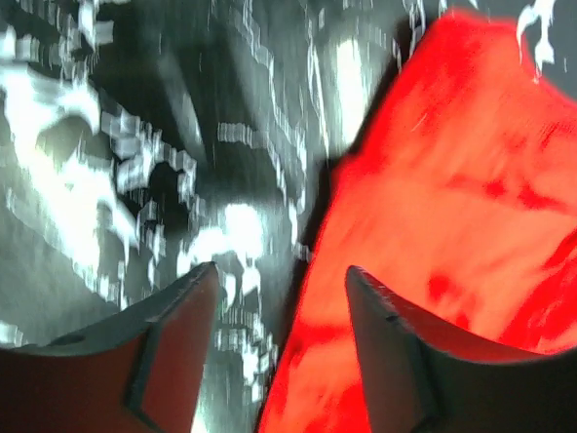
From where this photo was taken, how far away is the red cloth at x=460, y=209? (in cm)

Around 21.1cm.

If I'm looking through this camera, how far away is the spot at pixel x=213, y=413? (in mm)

215mm, roughly.

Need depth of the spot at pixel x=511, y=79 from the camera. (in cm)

The depth is 18.4cm.

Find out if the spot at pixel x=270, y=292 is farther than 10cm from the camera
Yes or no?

Yes

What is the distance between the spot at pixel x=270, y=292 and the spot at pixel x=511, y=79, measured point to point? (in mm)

Looks like 157mm.

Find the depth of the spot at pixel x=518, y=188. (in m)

About 0.221m.

